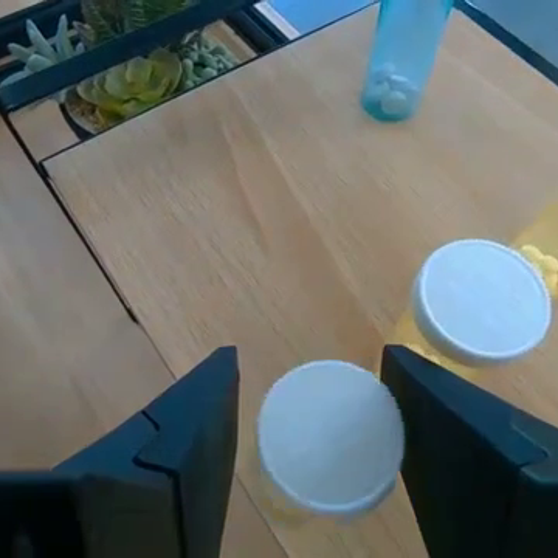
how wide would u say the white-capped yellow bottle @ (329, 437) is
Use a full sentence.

A gripper closing on the white-capped yellow bottle @ (329, 437) needs an opening of about 25 mm.

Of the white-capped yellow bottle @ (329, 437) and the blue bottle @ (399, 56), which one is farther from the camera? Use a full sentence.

Of the pair the blue bottle @ (399, 56) and the white-capped yellow bottle @ (329, 437), the one farther out is the blue bottle.

